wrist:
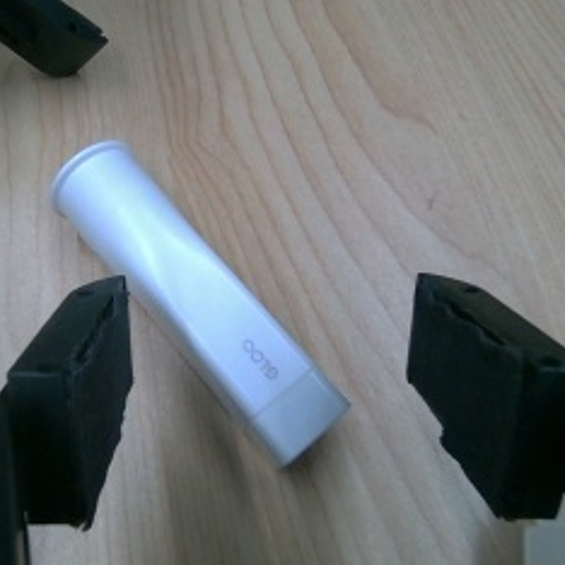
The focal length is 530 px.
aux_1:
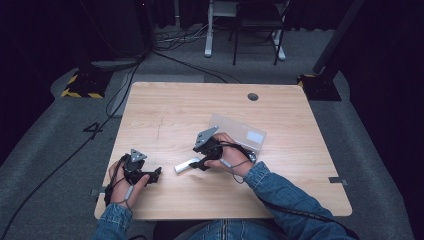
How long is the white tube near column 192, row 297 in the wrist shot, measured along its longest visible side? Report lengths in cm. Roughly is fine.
9 cm
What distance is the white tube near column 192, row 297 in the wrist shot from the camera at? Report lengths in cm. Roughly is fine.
12 cm
